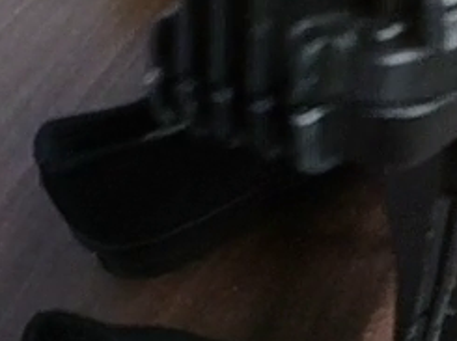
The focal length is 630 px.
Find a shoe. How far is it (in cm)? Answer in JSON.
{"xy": [150, 194], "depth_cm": 22.5}
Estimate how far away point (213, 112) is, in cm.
6.5
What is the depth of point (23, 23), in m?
0.369
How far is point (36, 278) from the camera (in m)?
0.277
